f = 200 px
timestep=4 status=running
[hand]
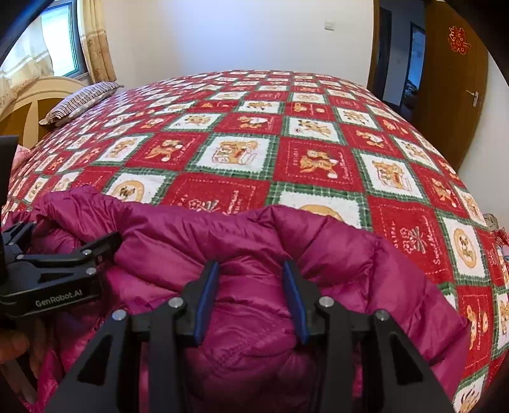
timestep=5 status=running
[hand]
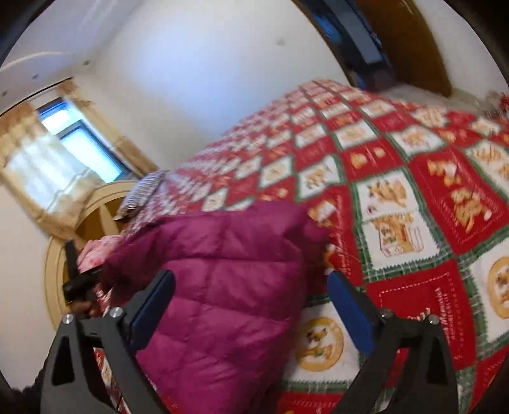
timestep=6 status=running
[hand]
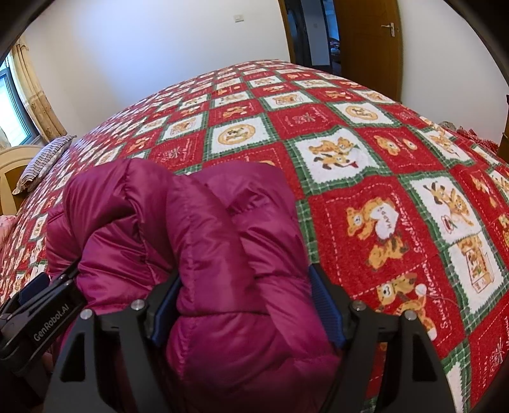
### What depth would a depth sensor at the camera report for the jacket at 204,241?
79 mm

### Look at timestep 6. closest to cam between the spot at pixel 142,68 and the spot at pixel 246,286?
the spot at pixel 246,286

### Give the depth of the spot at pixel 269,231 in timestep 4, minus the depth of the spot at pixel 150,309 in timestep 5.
46 mm

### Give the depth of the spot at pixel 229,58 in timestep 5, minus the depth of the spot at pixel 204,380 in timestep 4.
1516 mm

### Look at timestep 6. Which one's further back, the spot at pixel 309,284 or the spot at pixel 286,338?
the spot at pixel 309,284

